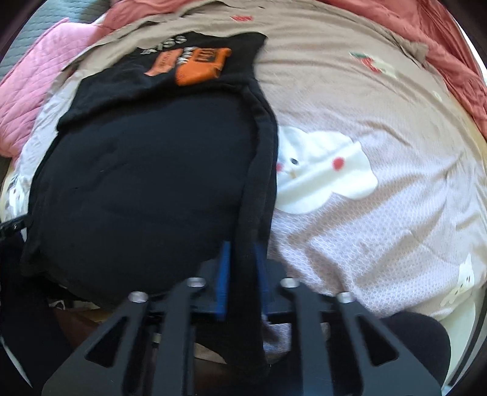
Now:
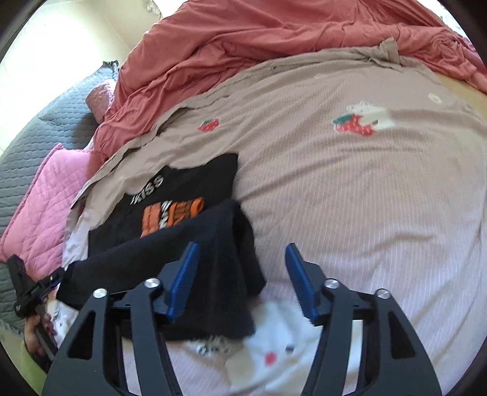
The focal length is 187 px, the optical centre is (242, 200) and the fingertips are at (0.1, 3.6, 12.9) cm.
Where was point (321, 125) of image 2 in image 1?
[341, 50]
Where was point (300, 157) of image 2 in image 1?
[319, 57]
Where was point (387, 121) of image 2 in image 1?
[393, 74]
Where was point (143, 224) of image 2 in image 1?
[156, 63]
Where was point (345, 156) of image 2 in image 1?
[354, 71]
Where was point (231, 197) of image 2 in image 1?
[256, 56]
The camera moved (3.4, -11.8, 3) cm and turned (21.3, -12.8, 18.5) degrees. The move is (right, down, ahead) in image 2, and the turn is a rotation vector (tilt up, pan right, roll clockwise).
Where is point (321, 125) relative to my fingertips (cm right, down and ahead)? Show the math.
Same point in image 1: (341, 50)
Lens distortion: too large to triangulate
Estimated depth ≈ 24.4 cm
Right of the camera ≈ 11.8 cm
Down from the camera ≈ -11.0 cm
Offset = (right, down, depth) - fingertips = (11.8, -11.0, 24.4) - (0.1, 3.6, 12.9) = (11.7, -14.6, 11.5) cm
Between the fingers? no
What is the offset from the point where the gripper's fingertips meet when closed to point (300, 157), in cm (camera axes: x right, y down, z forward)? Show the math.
Same point in image 1: (319, 57)
Lens distortion: too large to triangulate
Estimated depth ≈ 23.0 cm
Right of the camera ≈ 7.5 cm
Down from the camera ≈ -5.6 cm
Offset = (right, down, depth) - fingertips = (7.5, -5.6, 23.0) - (0.1, 3.6, 12.9) = (7.4, -9.2, 10.1) cm
Between the fingers? no
